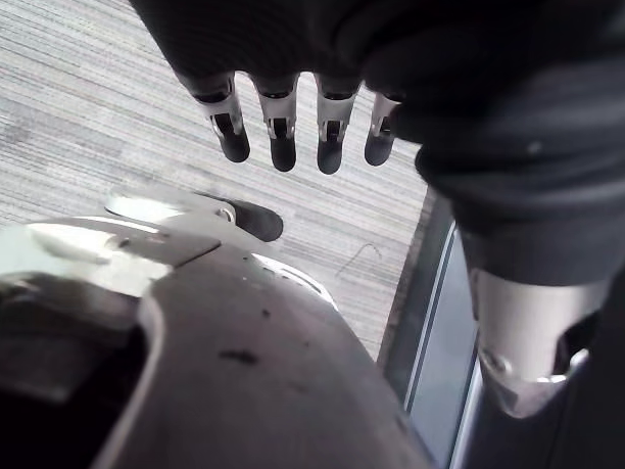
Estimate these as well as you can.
Query: Give me the depth of point (380, 100). A rough figure will do.
Result: 13 centimetres
Query: I need to know which is nearer the camera, point (387, 316) or point (526, 349).
Result: point (526, 349)
Query: Length of the straight line joining point (380, 100) and point (373, 175)? A rough figure will do.
Result: 47 centimetres
